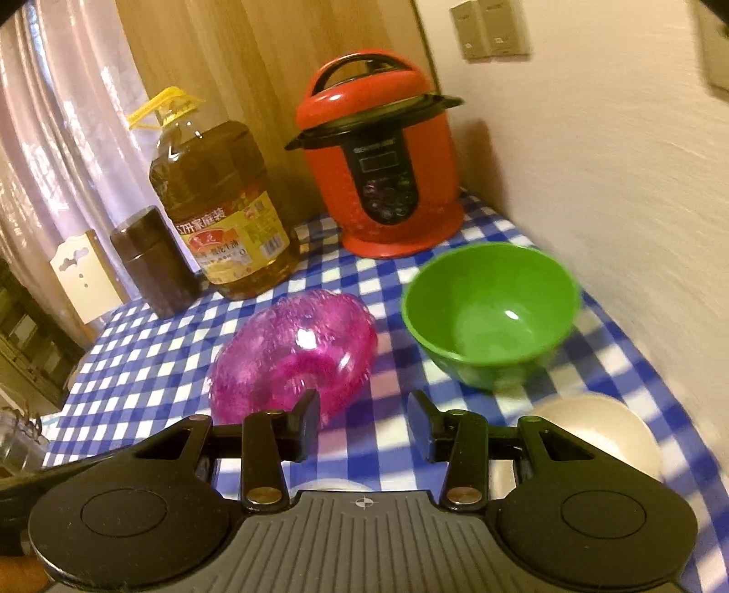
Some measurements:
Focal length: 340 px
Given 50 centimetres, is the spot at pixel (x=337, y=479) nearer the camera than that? yes
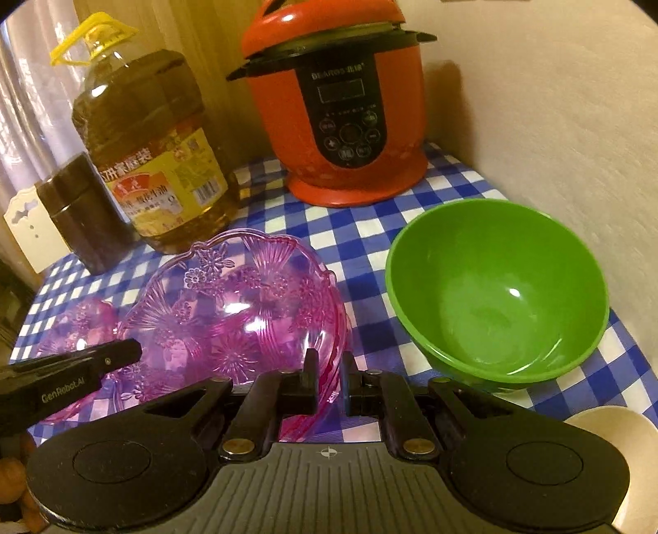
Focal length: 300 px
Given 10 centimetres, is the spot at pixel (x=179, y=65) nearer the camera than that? no
